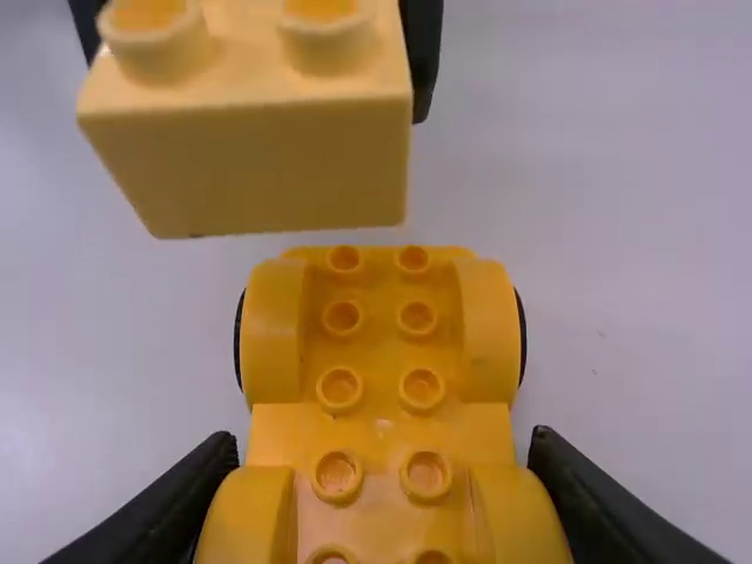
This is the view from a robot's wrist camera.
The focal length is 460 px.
Shift the hand to face the block at (239, 116): how much over and up or down? Use mm. Roughly is fine.
Answer: left 14; up 68
